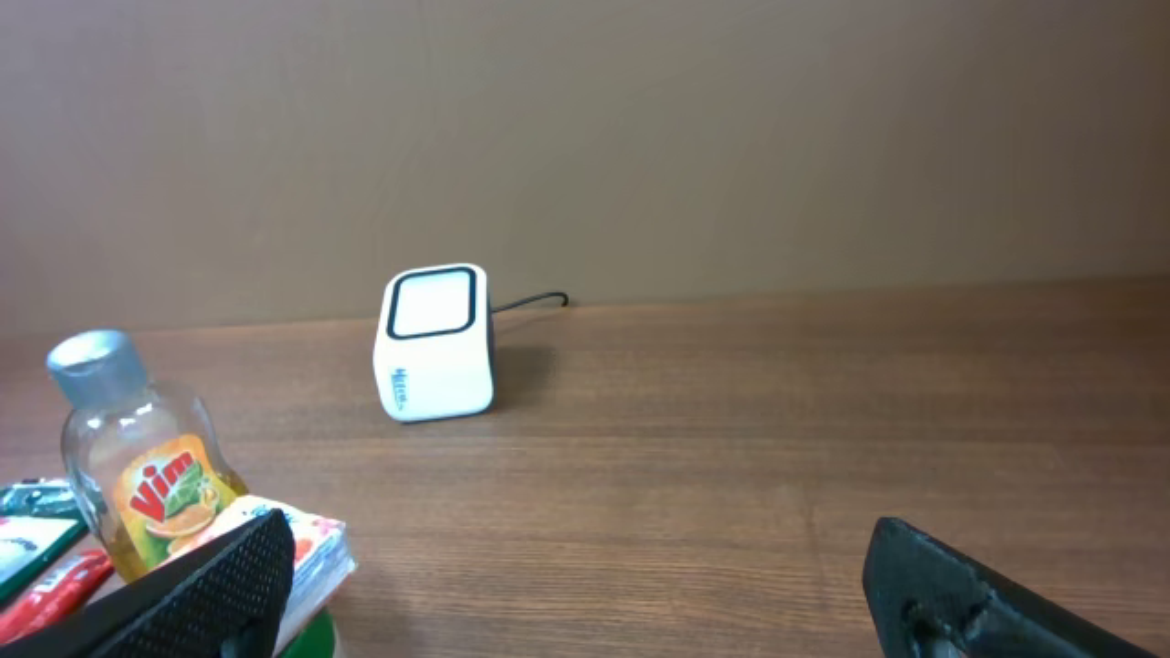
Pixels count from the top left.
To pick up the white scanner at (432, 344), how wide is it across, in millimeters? Looks like 91 mm.
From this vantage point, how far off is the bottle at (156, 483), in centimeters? It's roughly 27.7 cm from the lens.
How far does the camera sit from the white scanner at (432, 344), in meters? The white scanner at (432, 344) sits about 0.454 m away.
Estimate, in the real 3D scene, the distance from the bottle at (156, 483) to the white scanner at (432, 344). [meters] I get 0.207 m.
